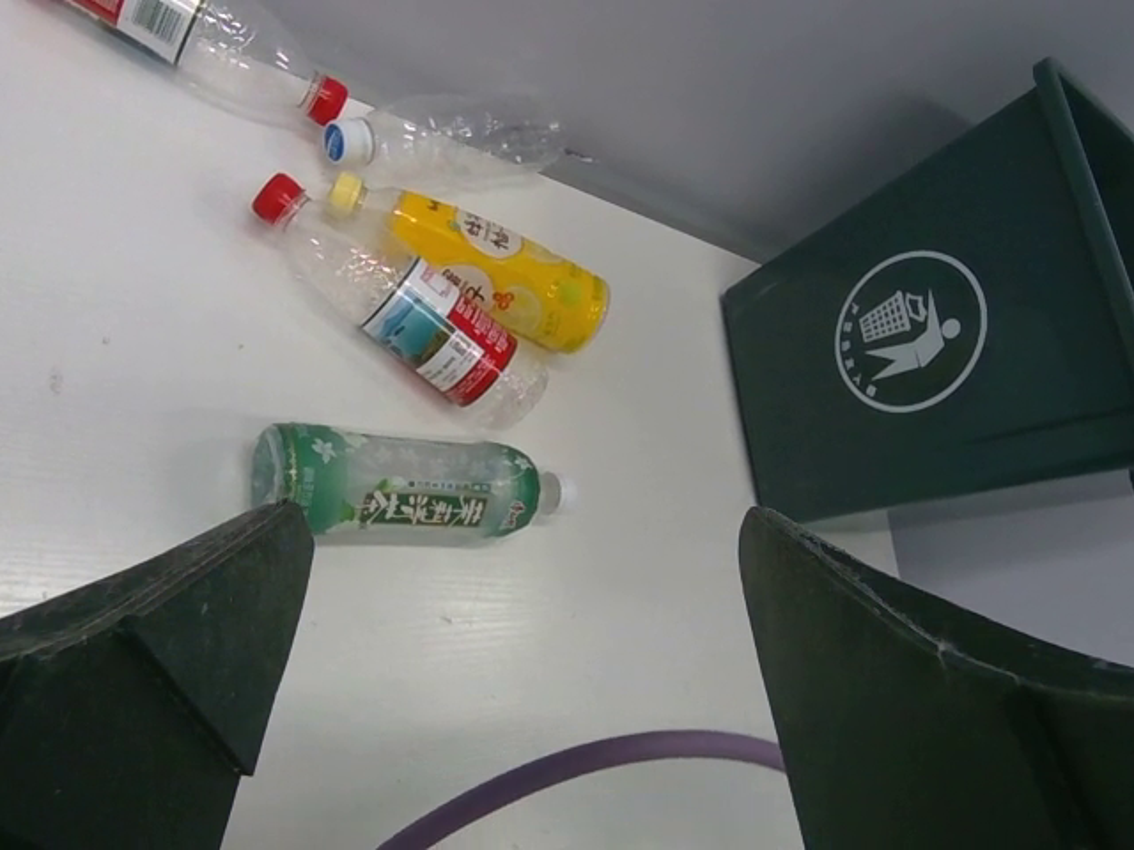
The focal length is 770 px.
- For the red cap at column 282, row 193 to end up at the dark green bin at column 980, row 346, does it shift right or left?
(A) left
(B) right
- (B)
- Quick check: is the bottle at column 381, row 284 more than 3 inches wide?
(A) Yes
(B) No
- (B)
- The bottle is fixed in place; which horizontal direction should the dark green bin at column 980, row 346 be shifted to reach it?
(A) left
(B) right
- (A)
